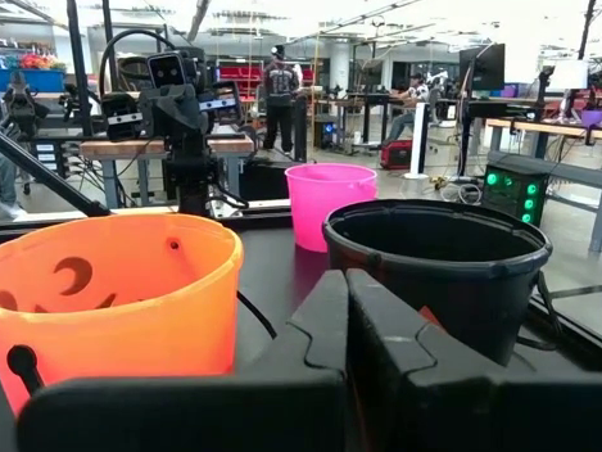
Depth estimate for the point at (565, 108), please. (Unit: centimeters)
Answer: 316.6 centimeters.
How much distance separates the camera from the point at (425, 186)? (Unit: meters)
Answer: 4.392 meters.
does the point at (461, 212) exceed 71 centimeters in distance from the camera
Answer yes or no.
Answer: No.
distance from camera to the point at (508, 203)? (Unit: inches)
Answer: 133.3 inches.
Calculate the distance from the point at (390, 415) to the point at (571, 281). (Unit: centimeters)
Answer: 291.2 centimeters.
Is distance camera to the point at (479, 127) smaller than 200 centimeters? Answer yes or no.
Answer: No.
